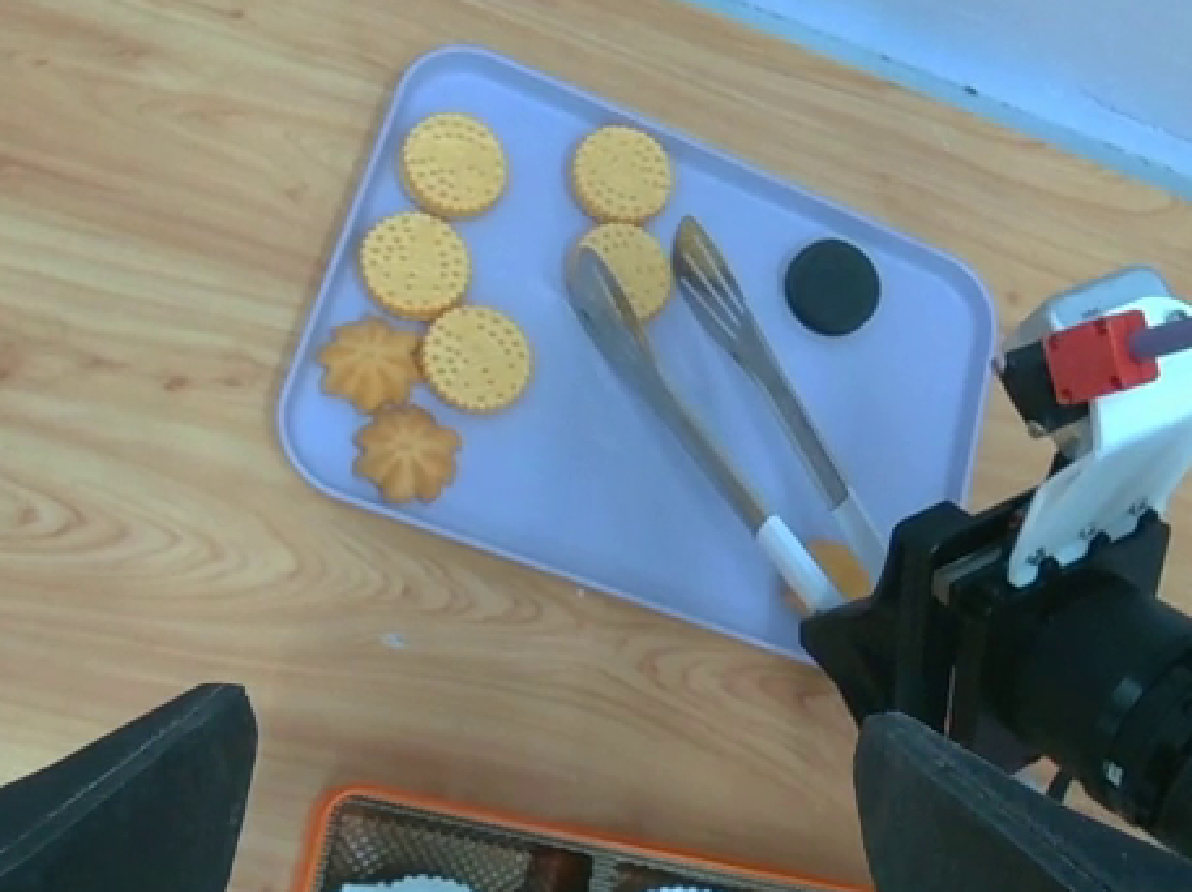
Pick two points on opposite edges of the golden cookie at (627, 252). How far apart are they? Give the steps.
True span ≈ 4.5 cm
Endpoints: (603, 222), (664, 300)
Span in pixels = √((664 − 603)² + (300 − 222)²) = 99 px
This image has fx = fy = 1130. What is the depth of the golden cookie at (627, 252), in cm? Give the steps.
Depth = focal length × true span / span in pixels = 1130 × 4.5 / 99 = 51.4 cm
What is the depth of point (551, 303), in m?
0.503
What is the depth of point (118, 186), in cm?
46.3
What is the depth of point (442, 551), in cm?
47.1
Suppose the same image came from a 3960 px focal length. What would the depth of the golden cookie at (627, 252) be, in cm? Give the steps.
Depth = focal length × true span / span in pixels = 3960 × 4.5 / 99 = 180.0 cm
